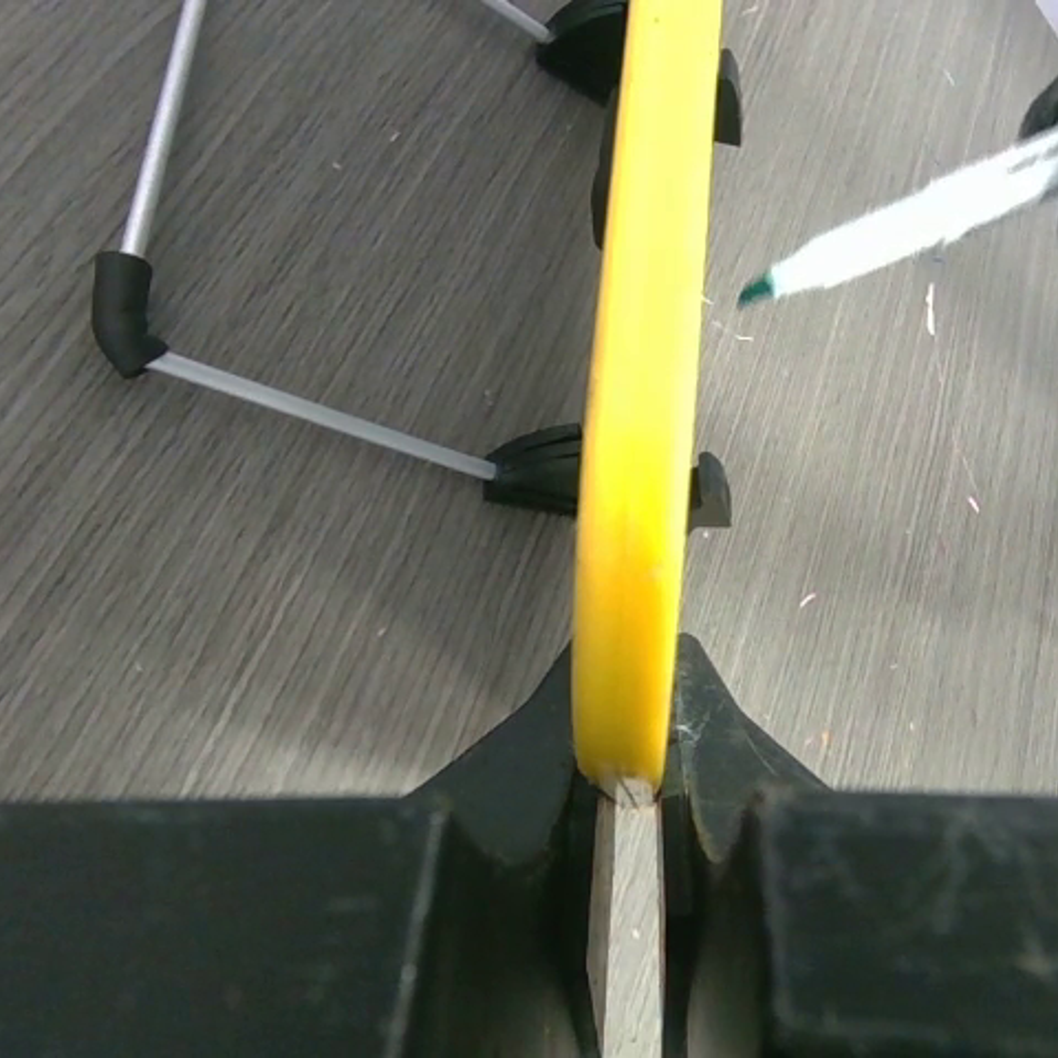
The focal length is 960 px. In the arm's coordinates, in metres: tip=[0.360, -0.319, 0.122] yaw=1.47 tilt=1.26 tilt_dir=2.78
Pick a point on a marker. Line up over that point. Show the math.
Marker: pixel (988, 188)
Going straight down, the gripper lands at: (371, 709)
Gap right in the picture ≈ 0.030 m
Gap up in the picture ≈ 0.068 m
Picture right, in the arm's axes = (cos(yaw), sin(yaw)) = (cos(1.47), sin(1.47)) = (0.101, 0.995)
Picture up, in the arm's axes = (-sin(yaw), cos(yaw)) = (-0.995, 0.101)
Move = gap right × picture right + gap up × picture up = 0.030 × (0.101, 0.995) + 0.068 × (-0.995, 0.101) = (-0.065, 0.037) m
New position = tip + move = (0.360, -0.319) + (-0.065, 0.037) = (0.295, -0.282) m
Length of the move = √((-0.065)² + 0.037²) = 0.075 m
Lined up before moving (within 0.02 m)? 0.075 ≥ 0.02, so no
